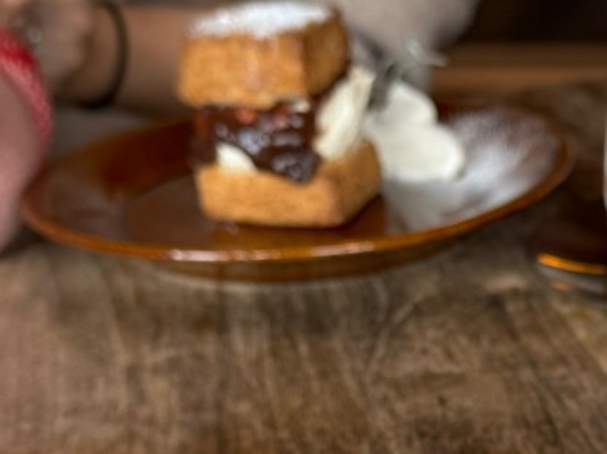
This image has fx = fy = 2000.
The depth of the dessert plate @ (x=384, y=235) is 693mm.
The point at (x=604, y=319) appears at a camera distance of 666mm.
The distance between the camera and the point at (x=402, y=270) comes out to 722mm.
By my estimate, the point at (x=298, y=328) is 676mm from the camera.
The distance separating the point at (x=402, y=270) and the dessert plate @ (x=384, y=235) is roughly 31mm.
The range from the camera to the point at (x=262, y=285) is 715mm.
